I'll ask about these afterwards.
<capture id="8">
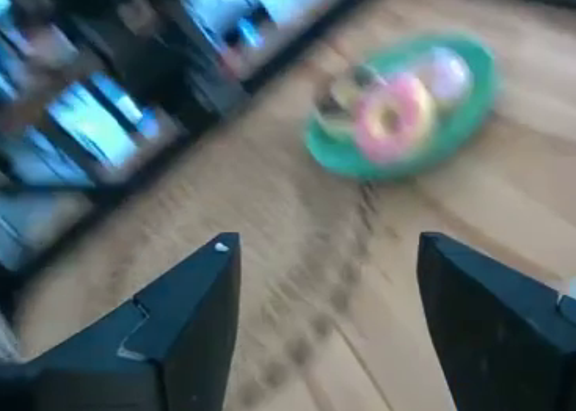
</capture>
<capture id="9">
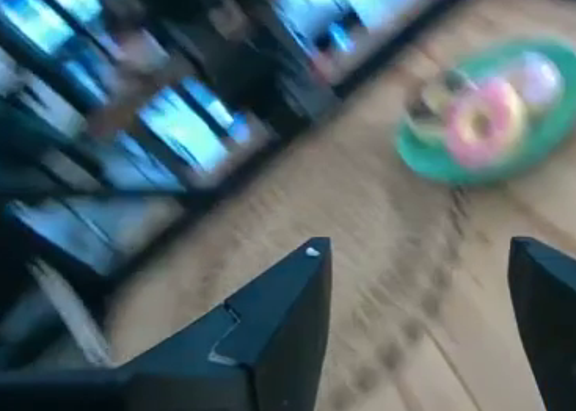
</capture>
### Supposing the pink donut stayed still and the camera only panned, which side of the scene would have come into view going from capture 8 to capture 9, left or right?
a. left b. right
a

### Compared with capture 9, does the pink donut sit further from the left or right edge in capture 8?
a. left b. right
b

